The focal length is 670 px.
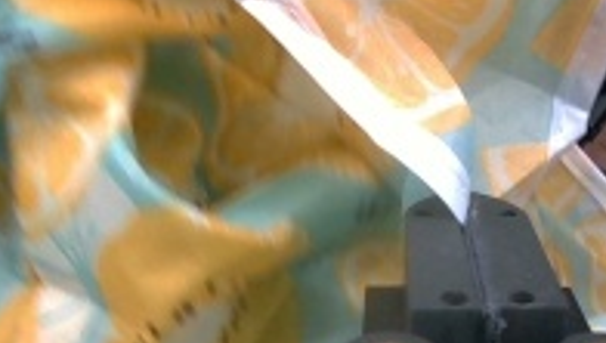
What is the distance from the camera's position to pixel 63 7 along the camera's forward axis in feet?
0.38

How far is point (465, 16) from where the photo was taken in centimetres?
15.1

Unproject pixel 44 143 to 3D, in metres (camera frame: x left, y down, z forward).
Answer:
(0.043, -0.004, 0.121)

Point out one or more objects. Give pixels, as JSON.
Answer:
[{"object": "cloth", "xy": [205, 146]}]

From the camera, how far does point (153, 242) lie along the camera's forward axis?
0.12 meters

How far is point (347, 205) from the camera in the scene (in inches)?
5.09

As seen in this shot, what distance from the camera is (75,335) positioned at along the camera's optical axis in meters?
0.12

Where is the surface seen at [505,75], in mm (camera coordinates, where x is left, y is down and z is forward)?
(-47, -22, 151)

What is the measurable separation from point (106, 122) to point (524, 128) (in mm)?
86

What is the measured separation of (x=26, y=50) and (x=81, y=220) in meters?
0.03

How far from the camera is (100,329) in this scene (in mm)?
118

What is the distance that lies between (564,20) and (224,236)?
0.310 feet

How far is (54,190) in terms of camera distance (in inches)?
4.68

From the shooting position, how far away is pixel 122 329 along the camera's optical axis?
0.380 ft
